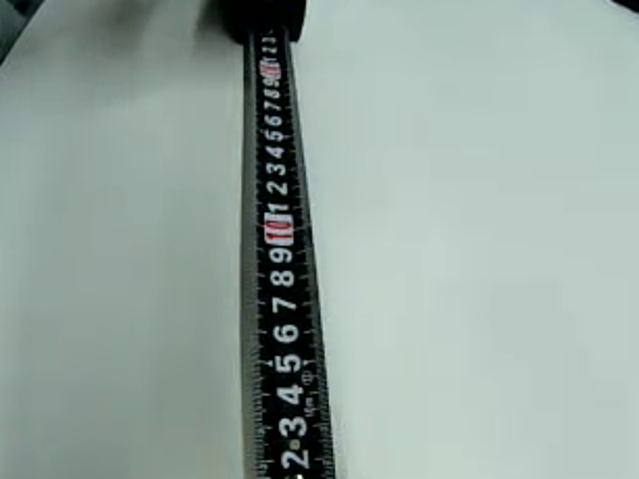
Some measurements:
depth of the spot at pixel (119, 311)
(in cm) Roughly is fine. 15 cm
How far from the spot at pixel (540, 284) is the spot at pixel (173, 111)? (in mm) 190 mm
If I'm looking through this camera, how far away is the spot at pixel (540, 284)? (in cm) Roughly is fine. 17 cm
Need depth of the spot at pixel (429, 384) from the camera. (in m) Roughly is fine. 0.15 m
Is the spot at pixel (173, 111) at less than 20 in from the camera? Yes
